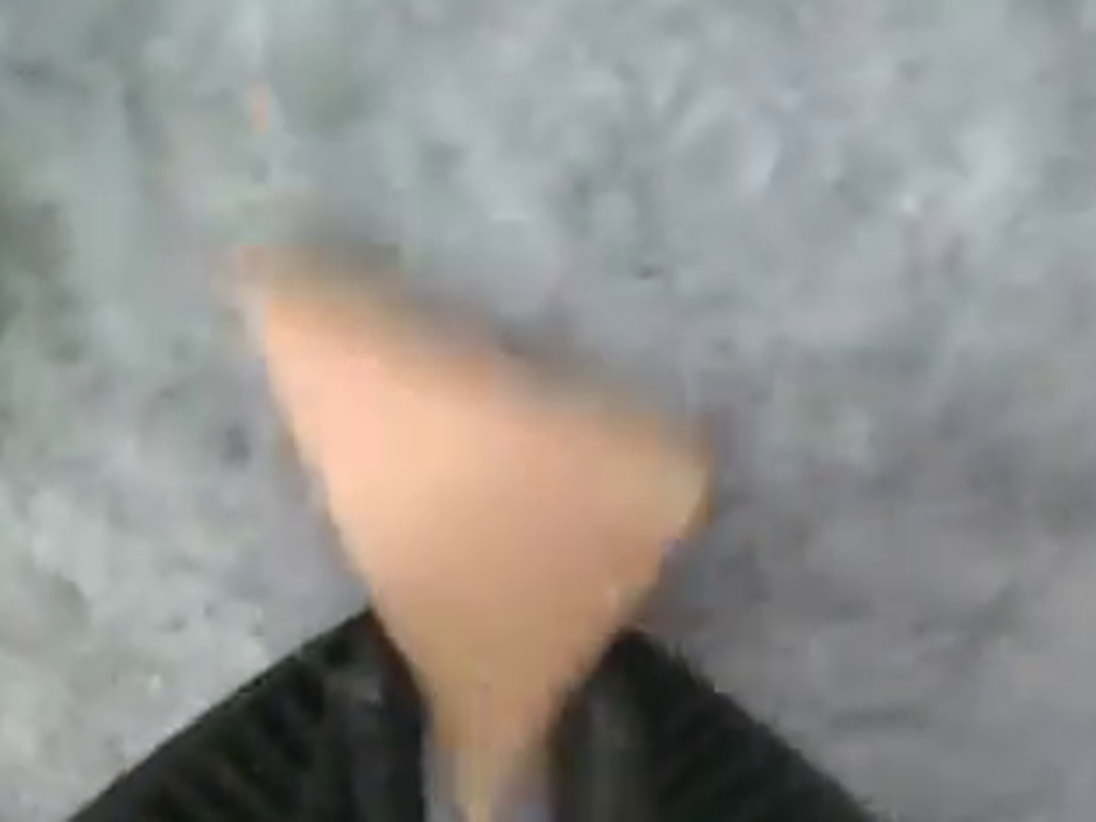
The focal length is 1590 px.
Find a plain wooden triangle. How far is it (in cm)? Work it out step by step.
Pixel: (512, 508)
Edges: (348, 550), (645, 416)
Apparent size = sqrt((645 - 348)**2 + (550 - 416)**2) = 326 px
True size ~ 2.2 cm
Depth = focal length * true size / apparent size = 1590 * 2.2 / 326 = 10.7 cm
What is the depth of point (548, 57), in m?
0.098
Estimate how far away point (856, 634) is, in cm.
11.5
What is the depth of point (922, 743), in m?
0.118
